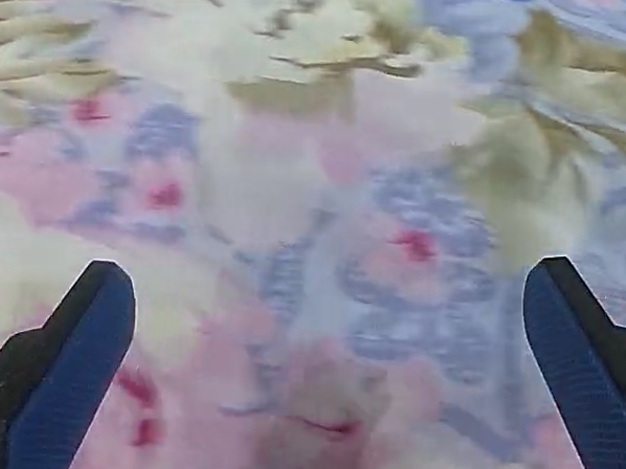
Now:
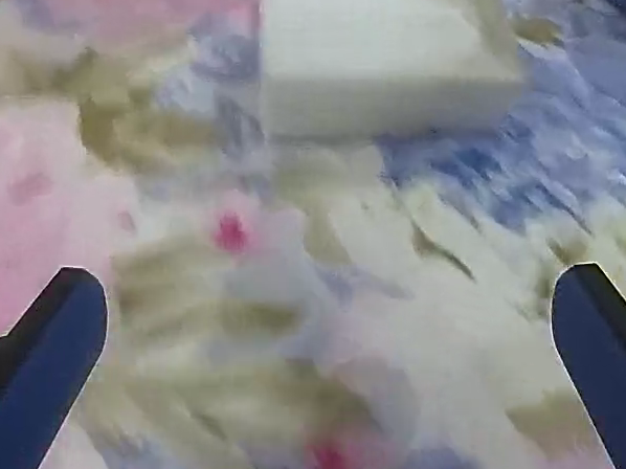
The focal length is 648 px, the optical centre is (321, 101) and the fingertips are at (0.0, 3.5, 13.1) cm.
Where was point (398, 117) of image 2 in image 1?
out of view
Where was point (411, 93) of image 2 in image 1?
out of view
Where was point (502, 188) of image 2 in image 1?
out of view
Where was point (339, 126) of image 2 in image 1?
out of view
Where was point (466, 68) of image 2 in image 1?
out of view
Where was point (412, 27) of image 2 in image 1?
out of view
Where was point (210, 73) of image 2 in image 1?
out of view
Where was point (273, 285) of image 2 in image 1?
[75, 10]
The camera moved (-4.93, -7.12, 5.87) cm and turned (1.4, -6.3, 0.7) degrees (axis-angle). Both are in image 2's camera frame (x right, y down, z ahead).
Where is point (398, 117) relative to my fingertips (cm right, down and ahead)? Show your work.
Match in image 1: out of view, so can't triangulate
Depth ≈ 19.0 cm
Right of the camera = (x - centre x) × depth / focal length = (398 - 321) × 19.0 / 648 = 2.3 cm
Down from the camera = (y - centre y) × depth / focal length = (117 - 101) × 19.0 / 648 = 0.5 cm
From the fingertips = (right, down, depth) - fingertips = (2.3, 0.5, 19.0) - (0.0, 3.5, 13.1) = (2.3, -3.0, 5.9) cm
Would the fingertips close on that exact spot? no
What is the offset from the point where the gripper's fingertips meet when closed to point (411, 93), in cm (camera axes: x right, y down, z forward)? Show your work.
Match in image 1: out of view, so can't triangulate
Depth ≈ 18.6 cm
Right of the camera = (x - centre x) × depth / focal length = (411 - 321) × 18.6 / 648 = 2.6 cm
Down from the camera = (y - centre y) × depth / focal length = (93 - 101) × 18.6 / 648 = -0.2 cm
From the fingertips = (right, down, depth) - fingertips = (2.6, -0.2, 18.6) - (0.0, 3.5, 13.1) = (2.6, -3.7, 5.5) cm
Would the fingertips close on that exact spot? no
